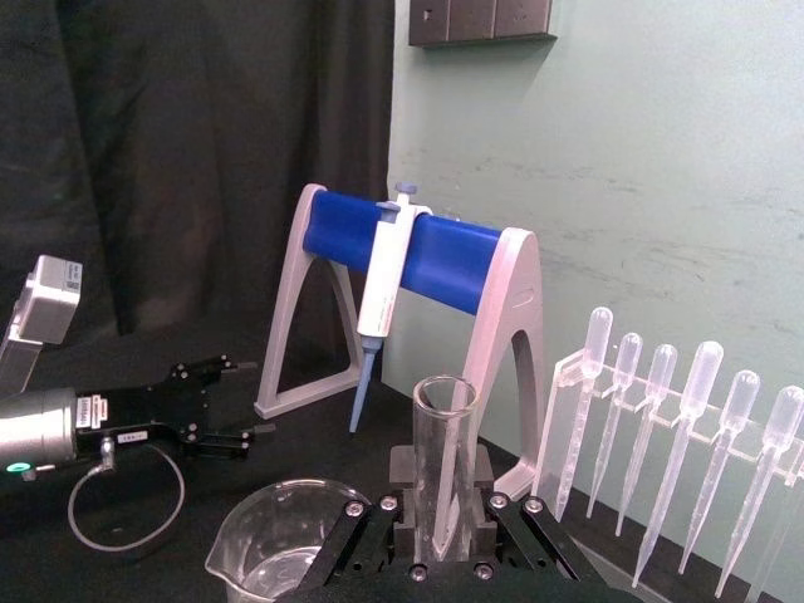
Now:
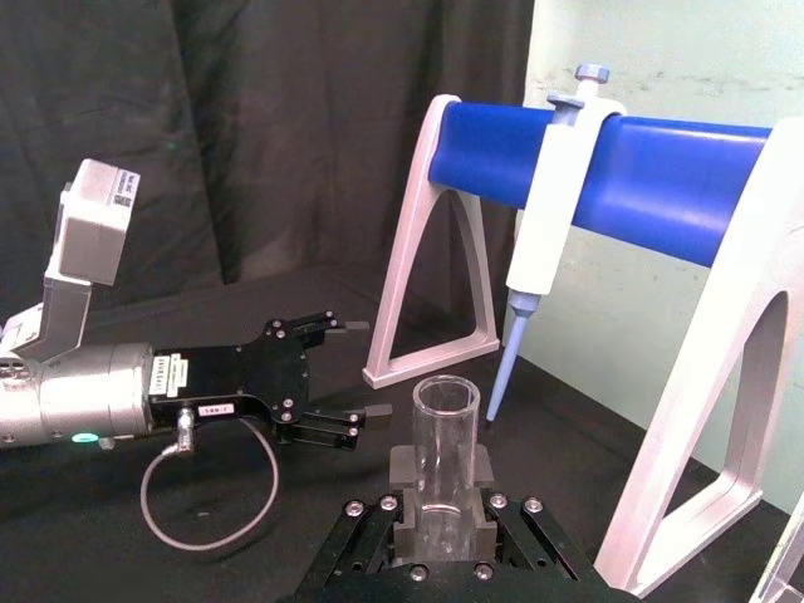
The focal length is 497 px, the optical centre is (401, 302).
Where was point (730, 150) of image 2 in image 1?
[483, 243]
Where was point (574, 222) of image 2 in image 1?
[402, 286]
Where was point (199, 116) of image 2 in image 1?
[97, 185]
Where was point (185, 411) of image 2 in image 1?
[106, 439]
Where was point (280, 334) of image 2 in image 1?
[184, 375]
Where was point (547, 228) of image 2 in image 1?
[381, 291]
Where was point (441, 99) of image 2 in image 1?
[311, 187]
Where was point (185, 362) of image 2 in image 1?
[104, 401]
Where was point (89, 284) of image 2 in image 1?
[41, 344]
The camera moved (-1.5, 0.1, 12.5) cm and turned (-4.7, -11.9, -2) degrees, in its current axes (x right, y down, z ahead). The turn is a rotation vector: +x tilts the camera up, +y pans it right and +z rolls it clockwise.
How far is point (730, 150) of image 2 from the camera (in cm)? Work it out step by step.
In image 1: (483, 243)
Lens distortion: small
With the camera's turn undone = (483, 243) rotated by (4.7, 11.9, 2) degrees = (599, 201)
Parallax in x = 599 - 730 = -131 px
Pixels from centre = 599 - 401 = 198 px
Depth = (focal length × move right - pixels from centre × move ahead) / parallax = (497 × (-1.5) - 198 × 12.5) / (-131) = (-745.5 - 2475) / (-131) = -3220.5 / (-131) = 24.6 cm
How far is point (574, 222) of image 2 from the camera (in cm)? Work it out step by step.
In image 1: (402, 286)
Lens distortion: small
With the camera's turn undone = (402, 286) rotated by (4.7, 11.9, 2) degrees = (508, 246)
Parallax in x = 508 - 574 = -66 px
Pixels from centre = 508 - 401 = 107 px
Depth = (focal length × move right - pixels from centre × move ahead) / parallax = (497 × (-1.5) - 107 × 12.5) / (-66) = (-745.5 - 1337.5) / (-66) = -2083 / (-66) = 31.6 cm
